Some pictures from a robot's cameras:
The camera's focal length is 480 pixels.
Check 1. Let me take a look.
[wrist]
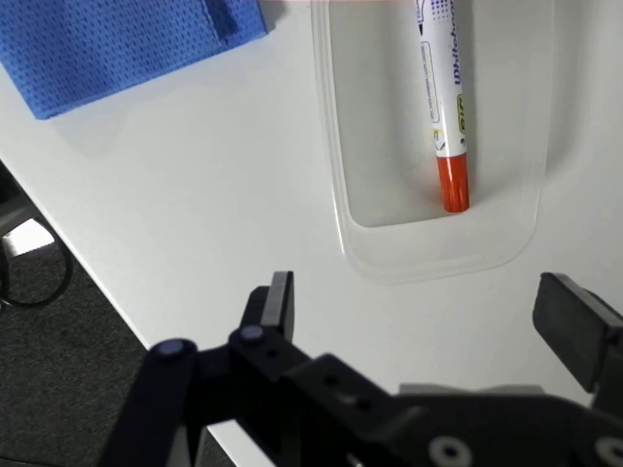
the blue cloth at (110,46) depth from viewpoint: 249 millimetres
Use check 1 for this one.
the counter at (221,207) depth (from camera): 291 millimetres
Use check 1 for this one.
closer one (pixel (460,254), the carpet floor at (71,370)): pixel (460,254)
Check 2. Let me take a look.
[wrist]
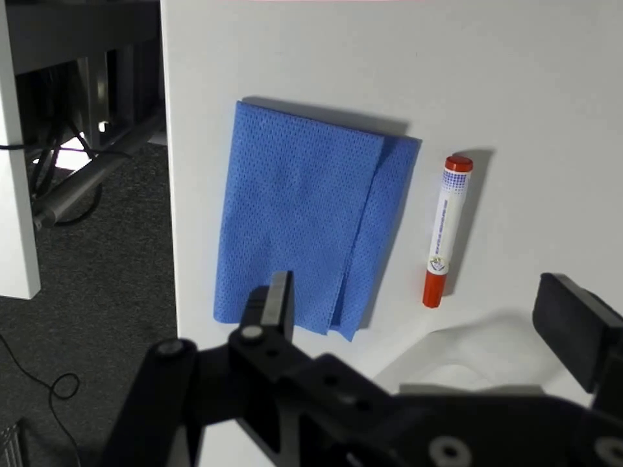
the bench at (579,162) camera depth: 348 millimetres
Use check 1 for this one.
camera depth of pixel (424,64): 263 millimetres
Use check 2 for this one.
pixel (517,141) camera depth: 342 millimetres
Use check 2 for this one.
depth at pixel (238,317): 414 millimetres
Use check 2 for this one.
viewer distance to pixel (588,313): 125 millimetres
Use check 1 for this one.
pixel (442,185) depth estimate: 290 millimetres
